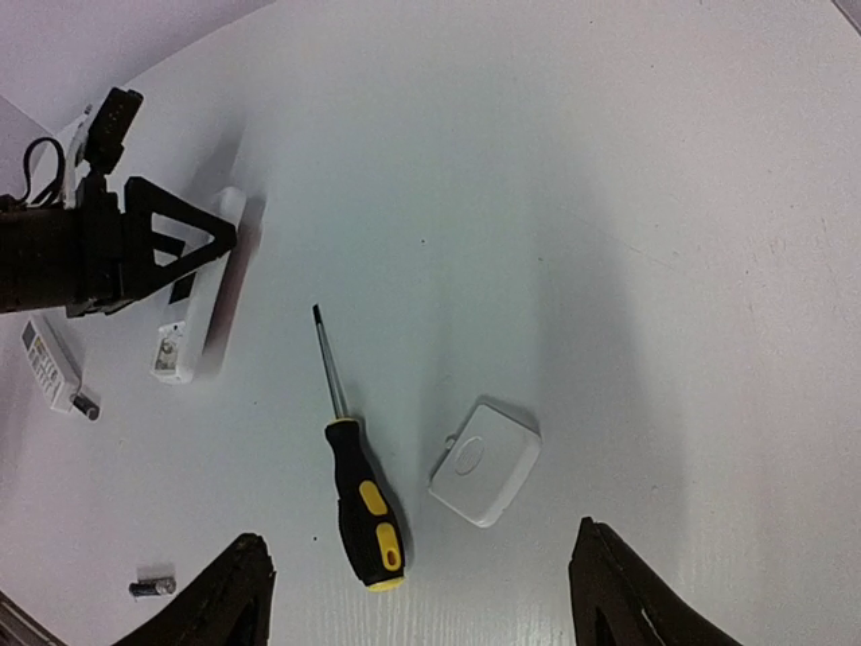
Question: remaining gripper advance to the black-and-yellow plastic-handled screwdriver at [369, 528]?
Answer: 6.9 cm

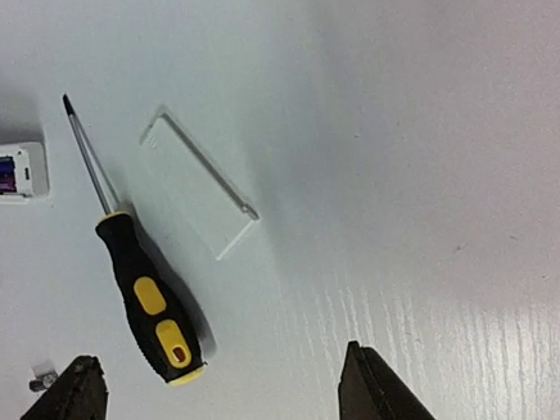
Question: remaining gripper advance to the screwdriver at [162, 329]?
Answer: 6.5 cm

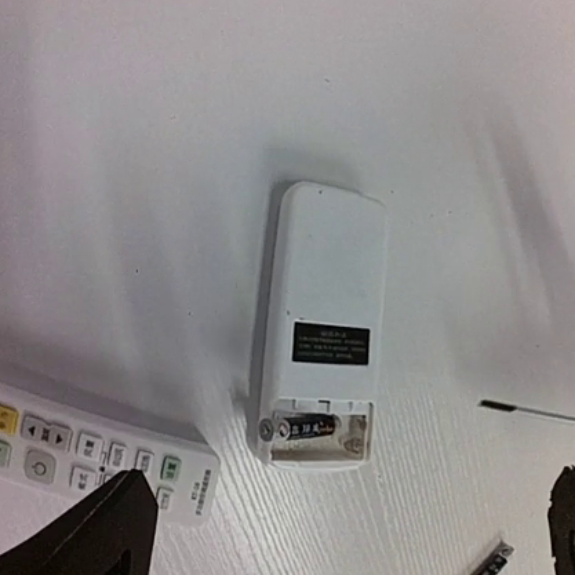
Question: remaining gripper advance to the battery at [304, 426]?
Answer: 8.5 cm

